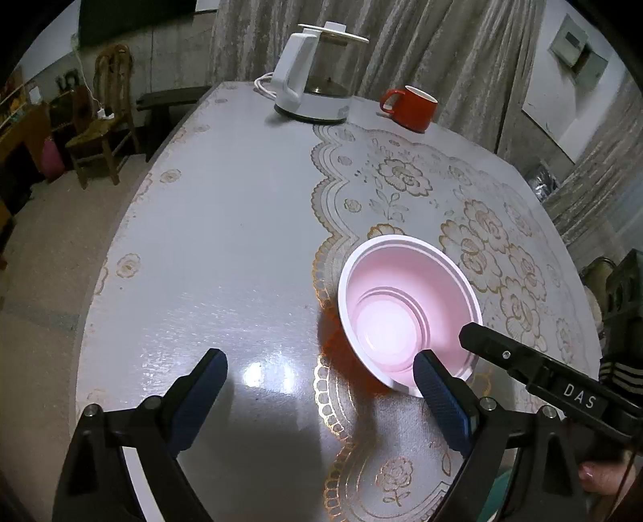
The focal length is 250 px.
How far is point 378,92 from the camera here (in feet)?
4.141

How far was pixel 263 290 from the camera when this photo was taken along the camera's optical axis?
0.190 meters

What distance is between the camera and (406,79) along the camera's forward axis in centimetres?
115.0

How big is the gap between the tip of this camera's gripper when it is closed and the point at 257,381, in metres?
0.060

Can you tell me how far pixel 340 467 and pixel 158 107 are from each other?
1.740m

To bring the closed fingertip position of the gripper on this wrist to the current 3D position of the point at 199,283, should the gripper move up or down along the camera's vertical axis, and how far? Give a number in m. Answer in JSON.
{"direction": "up", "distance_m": 0.032}

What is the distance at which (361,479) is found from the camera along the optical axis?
0.438 feet

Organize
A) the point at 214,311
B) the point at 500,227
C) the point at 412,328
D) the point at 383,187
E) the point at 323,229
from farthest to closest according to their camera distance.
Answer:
the point at 500,227 > the point at 383,187 > the point at 323,229 > the point at 412,328 > the point at 214,311

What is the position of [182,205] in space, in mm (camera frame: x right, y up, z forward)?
(-138, 76, 212)

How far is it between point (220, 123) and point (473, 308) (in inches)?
15.78

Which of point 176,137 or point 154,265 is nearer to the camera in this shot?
point 154,265

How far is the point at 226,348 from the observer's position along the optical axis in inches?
6.38

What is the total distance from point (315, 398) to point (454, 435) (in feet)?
0.365

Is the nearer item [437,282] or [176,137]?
[437,282]

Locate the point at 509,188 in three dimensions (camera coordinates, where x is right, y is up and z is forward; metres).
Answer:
(0.489, 0.238, 0.466)

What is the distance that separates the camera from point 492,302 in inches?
9.70

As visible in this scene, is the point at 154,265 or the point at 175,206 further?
the point at 175,206

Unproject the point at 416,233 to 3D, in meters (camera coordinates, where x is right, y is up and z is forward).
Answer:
(0.110, 0.054, 0.265)

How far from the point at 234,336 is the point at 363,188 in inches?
8.71

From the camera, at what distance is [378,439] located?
15.1cm

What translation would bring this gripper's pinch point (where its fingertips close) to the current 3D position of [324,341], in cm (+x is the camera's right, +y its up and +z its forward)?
(0.4, -1.1, 5.1)

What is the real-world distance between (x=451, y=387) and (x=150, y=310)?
0.653 ft

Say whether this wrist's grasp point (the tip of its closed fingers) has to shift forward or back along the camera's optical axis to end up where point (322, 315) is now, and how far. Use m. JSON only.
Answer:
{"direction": "forward", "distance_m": 0.061}

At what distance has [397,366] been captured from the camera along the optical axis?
18.3cm

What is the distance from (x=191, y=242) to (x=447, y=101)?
1.826 metres

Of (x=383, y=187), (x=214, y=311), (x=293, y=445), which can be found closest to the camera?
(x=293, y=445)

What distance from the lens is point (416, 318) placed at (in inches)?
8.06
